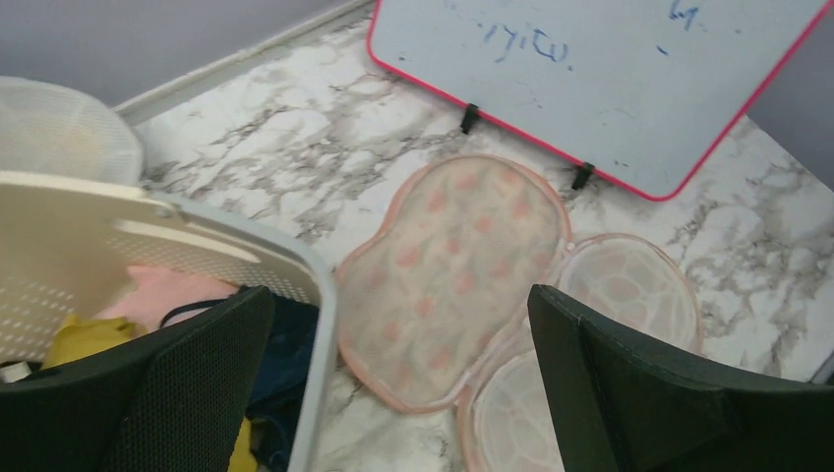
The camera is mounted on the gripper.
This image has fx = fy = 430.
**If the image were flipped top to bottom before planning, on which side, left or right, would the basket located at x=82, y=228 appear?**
left

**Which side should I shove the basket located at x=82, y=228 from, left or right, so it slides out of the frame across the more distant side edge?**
left

